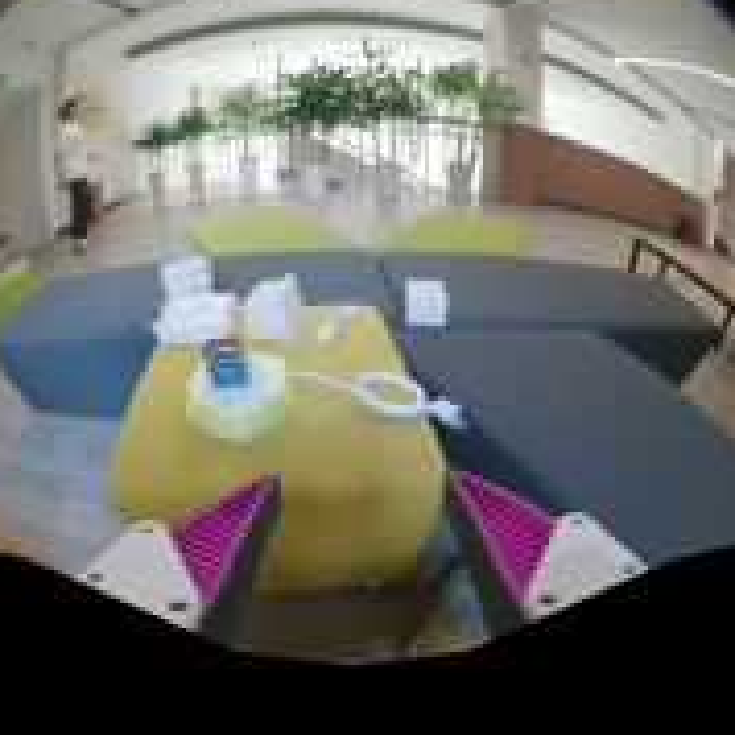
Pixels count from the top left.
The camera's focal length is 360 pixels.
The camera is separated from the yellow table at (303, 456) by 0.40 m.
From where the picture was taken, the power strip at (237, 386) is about 0.42 m away.
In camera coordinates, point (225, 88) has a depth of 4.56 m.
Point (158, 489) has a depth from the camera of 0.34 m.
